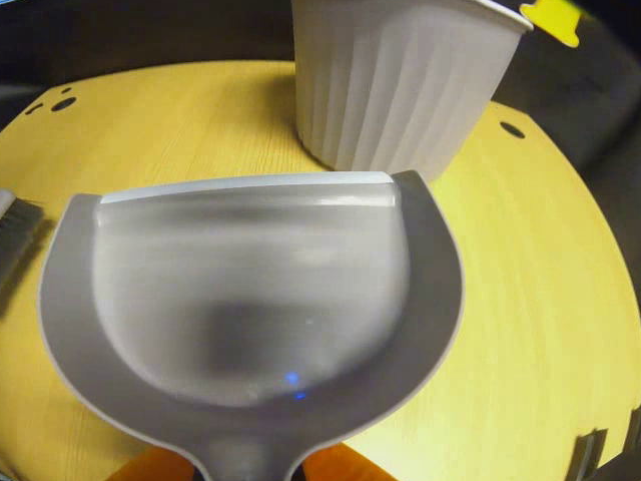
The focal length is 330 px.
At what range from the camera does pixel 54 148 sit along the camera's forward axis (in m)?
0.350

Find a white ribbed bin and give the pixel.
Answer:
[392, 75]

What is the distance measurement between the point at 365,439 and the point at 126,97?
0.632 metres

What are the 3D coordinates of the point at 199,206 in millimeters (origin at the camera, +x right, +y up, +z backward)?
(-67, 23, -170)

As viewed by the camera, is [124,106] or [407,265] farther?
[124,106]

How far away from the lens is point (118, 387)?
0.108 metres

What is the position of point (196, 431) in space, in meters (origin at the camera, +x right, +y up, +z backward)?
(-0.047, -0.088, -0.101)

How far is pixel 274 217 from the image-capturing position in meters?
0.180

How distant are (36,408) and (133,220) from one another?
0.205 m

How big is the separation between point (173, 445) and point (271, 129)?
0.388m

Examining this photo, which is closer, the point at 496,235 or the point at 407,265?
the point at 407,265

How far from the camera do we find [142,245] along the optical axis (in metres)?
0.166

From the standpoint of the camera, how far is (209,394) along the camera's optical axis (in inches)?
5.13

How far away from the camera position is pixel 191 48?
0.440 meters

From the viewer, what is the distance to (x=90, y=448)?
5.64 inches

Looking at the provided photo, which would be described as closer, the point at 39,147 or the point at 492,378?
the point at 492,378

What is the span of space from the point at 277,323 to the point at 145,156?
12.35 inches

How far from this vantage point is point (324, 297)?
0.165m
